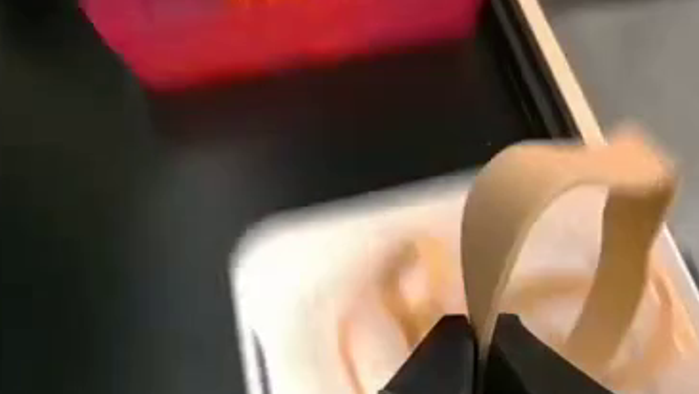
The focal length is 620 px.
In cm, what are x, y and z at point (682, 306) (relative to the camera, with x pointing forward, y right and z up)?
(26.0, 15.0, -4.9)

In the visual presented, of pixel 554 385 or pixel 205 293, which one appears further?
pixel 205 293

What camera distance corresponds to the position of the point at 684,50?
4.358 feet

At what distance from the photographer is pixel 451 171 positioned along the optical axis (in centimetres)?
39.2

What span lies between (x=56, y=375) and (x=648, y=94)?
1.260 m

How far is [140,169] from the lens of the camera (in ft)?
1.365

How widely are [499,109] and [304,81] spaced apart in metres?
0.136

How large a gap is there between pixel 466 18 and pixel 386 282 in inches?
8.45

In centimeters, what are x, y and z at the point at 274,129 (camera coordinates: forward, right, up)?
(42.3, -4.8, 4.4)

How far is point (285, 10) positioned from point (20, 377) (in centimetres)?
25.9

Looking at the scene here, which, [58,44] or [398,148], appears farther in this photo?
[58,44]

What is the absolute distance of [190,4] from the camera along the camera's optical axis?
0.484 metres

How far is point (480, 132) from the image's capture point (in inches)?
16.00

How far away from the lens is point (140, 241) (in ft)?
1.273

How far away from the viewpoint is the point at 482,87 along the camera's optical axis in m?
0.426

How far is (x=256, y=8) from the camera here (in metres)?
0.395

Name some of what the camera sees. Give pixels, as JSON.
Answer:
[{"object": "wide tan rubber band", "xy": [554, 236]}]

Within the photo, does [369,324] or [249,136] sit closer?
[369,324]
